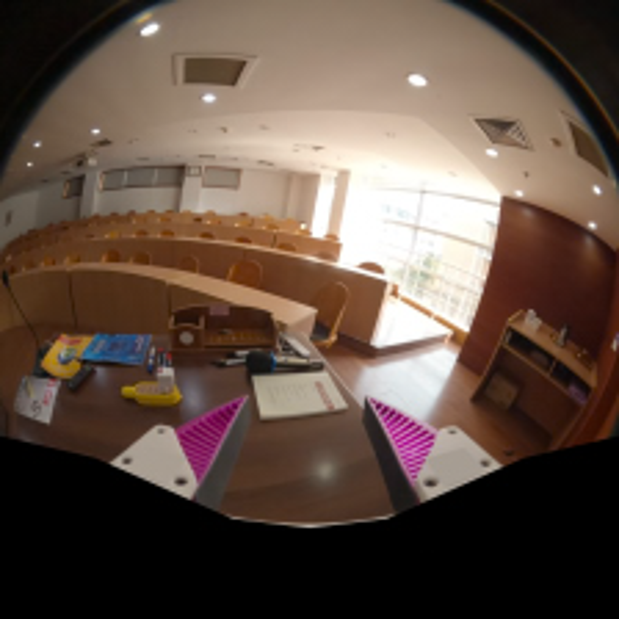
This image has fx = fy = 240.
Find a brown wooden desk and give the pixel. (305,476)
Between the pale notebook at (297,393) and the spot at (352,250), how far is it? Measure in feet. A rough figure will do. Spell it out. Nineteen feet
Roughly how far is the blue book at (117,349) from the spot at (349,302) in the actual scene? Measure in feet. A rough figure will do. Spell it out. Eight feet
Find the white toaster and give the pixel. Not visible
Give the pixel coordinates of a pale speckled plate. Not found
